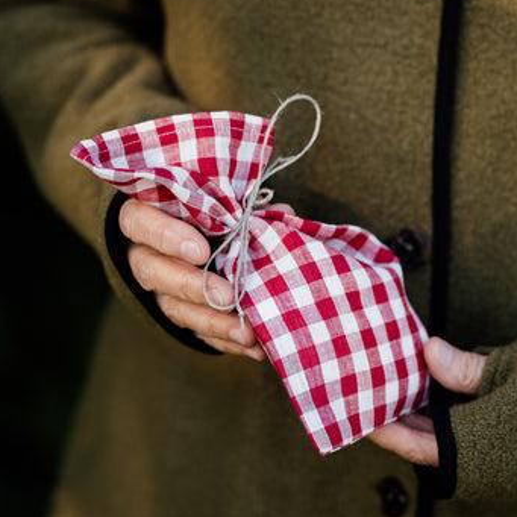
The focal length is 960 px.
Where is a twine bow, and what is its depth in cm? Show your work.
Position in the image: (256, 203)
Endpoints: (217, 310), (305, 94)
Apparent size = sqrt((305 - 217)^2 + (310 - 94)^2) = 233 px
Real size ≈ 10.6 cm
Depth = focal length * real size / apparent size = 960 * 10.6 / 233 = 43.7 cm
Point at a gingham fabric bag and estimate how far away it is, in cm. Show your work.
Position in the image: (281, 267)
Endpoints: (153, 122), (408, 410)
Apparent size = sqrt((408 - 153)^2 + (410 - 122)^2) = 385 px
Real size ≈ 17.3 cm
Depth = focal length * real size / apparent size = 960 * 17.3 / 385 = 43.1 cm
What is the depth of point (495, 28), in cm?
47.6
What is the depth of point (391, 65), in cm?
48.8
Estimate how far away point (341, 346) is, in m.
0.435
